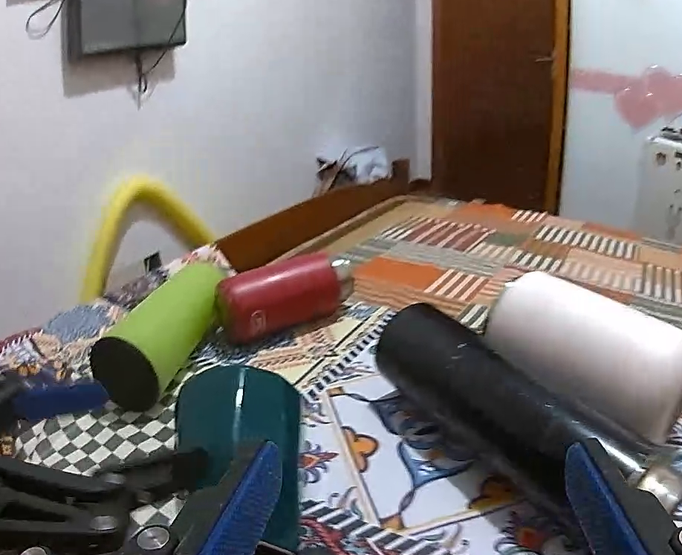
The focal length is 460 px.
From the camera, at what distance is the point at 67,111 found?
1.114 meters

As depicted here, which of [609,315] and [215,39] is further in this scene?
[215,39]

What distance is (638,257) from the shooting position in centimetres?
98.9

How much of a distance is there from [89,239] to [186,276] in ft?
3.509

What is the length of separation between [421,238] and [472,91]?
76.13 inches

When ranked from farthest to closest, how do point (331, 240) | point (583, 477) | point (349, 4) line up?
point (349, 4) > point (331, 240) > point (583, 477)

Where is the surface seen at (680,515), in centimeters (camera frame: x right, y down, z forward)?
(18.8, 13.2, 18.0)

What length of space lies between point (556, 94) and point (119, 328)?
2083mm

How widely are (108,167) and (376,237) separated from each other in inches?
34.03

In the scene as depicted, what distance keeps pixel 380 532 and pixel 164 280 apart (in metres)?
0.702

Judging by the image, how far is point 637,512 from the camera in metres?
0.066

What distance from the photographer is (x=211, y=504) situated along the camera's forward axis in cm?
8.7

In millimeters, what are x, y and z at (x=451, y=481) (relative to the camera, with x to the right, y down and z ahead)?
(61, 117, 240)

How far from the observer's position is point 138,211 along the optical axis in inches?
54.89

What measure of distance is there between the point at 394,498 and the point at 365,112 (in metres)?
2.399

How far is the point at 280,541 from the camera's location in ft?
0.595

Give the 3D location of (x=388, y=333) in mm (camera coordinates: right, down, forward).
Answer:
(31, 36, 297)

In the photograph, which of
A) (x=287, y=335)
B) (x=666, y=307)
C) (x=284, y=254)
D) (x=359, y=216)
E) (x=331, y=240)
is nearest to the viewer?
(x=287, y=335)

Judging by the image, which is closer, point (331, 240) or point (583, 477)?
point (583, 477)

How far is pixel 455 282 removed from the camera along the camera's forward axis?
0.922 m

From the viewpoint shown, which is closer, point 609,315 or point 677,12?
point 609,315

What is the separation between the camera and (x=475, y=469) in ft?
0.806

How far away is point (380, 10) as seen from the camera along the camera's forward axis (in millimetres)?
2293
